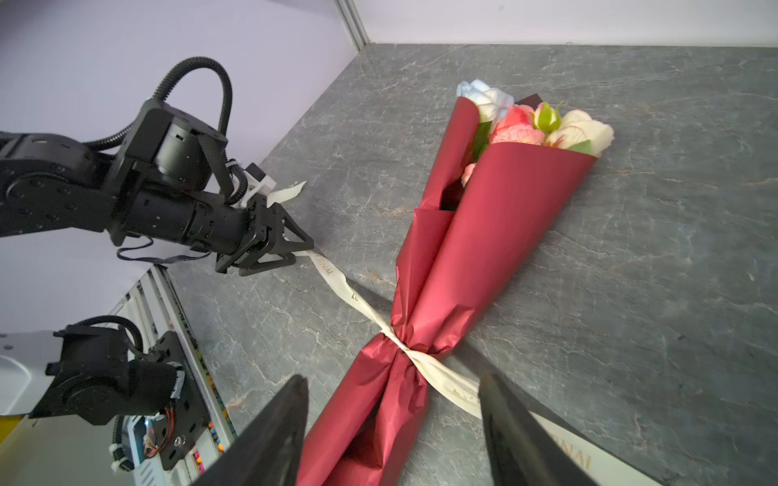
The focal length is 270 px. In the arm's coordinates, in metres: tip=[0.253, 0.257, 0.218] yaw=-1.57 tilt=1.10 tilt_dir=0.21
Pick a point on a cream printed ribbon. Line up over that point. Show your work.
Cream printed ribbon: pixel (606, 470)
Going straight down, the gripper lands at: (469, 410)
Offset right in the image ≈ 0.090 m
Offset up in the image ≈ -0.037 m
Image right, in the arm's axes = (cos(yaw), sin(yaw)) = (cos(-1.57), sin(-1.57)) = (0.001, -1.000)
Image up, in the arm's axes = (-sin(yaw), cos(yaw)) = (1.000, 0.001)
Move = offset right × image right + offset up × image up = 0.090 × (0.001, -1.000) + (-0.037) × (1.000, 0.001) = (-0.037, -0.090) m
Goal = tip + move = (0.253, 0.257) + (-0.037, -0.090) = (0.216, 0.167) m
Length of the move = √((-0.037)² + (-0.090)²) = 0.097 m
Lined up before the move (within 0.02 m)? 0.097 ≥ 0.02, so no
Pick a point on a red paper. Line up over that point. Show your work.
Red paper: pixel (466, 248)
Going straight down, the gripper lands at: (469, 410)
Offset right in the image ≈ 0.023 m
Offset up in the image ≈ 0.118 m
Image right, in the arm's axes = (cos(yaw), sin(yaw)) = (cos(-1.57), sin(-1.57)) = (0.001, -1.000)
Image up, in the arm's axes = (-sin(yaw), cos(yaw)) = (1.000, 0.001)
Move = offset right × image right + offset up × image up = 0.023 × (0.001, -1.000) + 0.118 × (1.000, 0.001) = (0.118, -0.023) m
Goal = tip + move = (0.253, 0.257) + (0.118, -0.023) = (0.371, 0.234) m
Length of the move = √(0.118² + (-0.023)²) = 0.120 m
Lined up before the move (within 0.02 m)? 0.120 ≥ 0.02, so no
